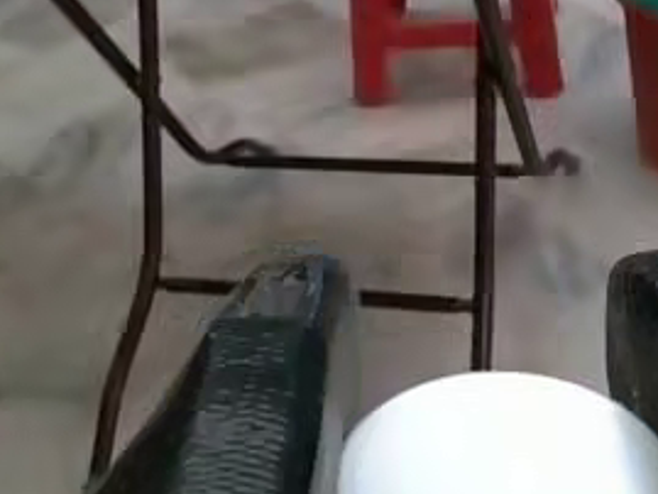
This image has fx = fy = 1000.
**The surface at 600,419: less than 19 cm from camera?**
yes

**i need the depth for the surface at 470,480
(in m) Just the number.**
0.077

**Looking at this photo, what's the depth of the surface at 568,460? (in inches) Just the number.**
3.0

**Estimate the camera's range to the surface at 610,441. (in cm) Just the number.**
7.8

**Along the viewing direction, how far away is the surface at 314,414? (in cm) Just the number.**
6.8

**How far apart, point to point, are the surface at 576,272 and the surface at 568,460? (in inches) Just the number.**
47.5

